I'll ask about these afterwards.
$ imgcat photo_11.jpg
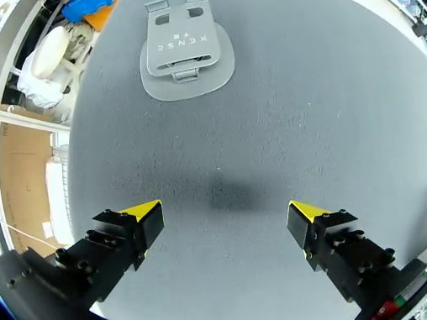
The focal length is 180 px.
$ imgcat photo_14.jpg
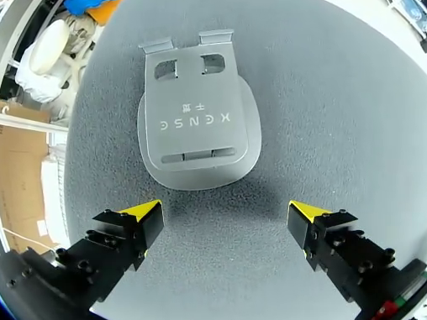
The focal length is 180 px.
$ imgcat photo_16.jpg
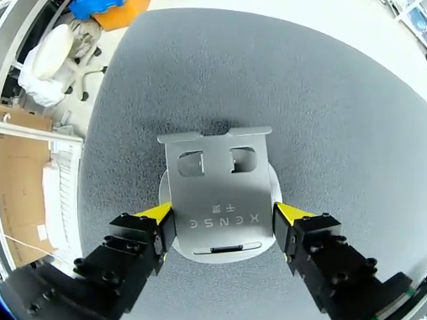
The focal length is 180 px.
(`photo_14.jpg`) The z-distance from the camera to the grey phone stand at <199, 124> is 97 mm.
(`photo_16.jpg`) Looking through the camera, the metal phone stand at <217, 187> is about 99 mm away.
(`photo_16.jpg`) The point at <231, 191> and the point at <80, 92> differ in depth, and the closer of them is the point at <231, 191>.
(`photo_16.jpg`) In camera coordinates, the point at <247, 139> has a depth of 98 mm.
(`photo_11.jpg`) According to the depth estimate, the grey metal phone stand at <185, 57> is 115 mm from the camera.
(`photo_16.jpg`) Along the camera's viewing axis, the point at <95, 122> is 118 mm out.
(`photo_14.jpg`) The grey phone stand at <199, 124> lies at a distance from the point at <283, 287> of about 153 mm.
